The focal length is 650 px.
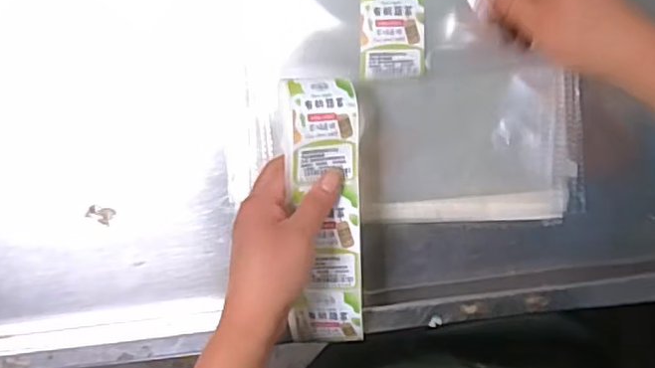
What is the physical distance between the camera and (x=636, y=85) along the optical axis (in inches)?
15.71

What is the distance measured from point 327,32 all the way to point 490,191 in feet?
0.615

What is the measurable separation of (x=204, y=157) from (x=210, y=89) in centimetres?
5.9

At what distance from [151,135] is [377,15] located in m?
0.211

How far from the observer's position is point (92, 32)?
0.531m

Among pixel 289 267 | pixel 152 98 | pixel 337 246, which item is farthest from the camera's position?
pixel 152 98

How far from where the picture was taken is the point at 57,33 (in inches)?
21.07

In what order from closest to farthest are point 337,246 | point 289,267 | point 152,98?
1. point 289,267
2. point 337,246
3. point 152,98

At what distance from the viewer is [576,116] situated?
51.8 cm

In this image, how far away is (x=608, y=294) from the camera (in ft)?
1.655

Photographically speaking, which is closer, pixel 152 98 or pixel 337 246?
pixel 337 246

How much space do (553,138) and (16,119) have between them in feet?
1.455

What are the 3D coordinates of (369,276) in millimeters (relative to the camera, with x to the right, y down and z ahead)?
(37, 80, 567)

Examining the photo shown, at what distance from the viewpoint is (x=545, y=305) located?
20.21 inches

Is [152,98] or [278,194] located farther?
[152,98]

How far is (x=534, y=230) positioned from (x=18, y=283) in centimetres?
44.3

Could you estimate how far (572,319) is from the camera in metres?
0.579

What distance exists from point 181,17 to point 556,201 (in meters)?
0.336

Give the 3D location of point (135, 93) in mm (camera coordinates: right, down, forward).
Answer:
(-157, -74, 538)

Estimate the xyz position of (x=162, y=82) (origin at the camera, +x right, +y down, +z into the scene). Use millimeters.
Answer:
(-135, -84, 537)

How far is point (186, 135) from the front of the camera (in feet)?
1.804

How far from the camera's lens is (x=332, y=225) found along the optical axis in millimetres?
488

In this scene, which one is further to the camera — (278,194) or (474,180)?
(474,180)
